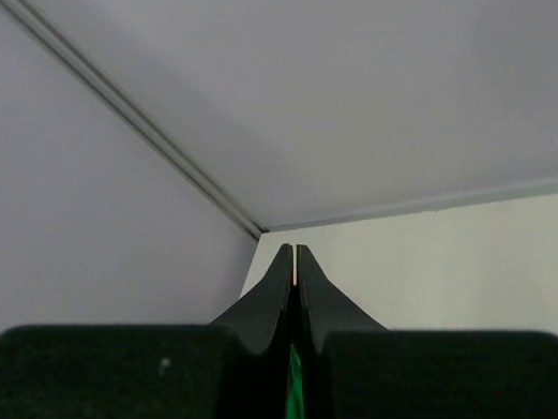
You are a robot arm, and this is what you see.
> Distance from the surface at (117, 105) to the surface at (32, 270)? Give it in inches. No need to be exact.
11
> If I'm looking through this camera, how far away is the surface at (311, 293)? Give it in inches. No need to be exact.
4
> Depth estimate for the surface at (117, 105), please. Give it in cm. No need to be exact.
69
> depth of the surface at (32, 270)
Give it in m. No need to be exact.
0.57
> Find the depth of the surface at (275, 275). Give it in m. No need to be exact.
0.11
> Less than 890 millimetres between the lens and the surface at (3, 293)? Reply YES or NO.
YES
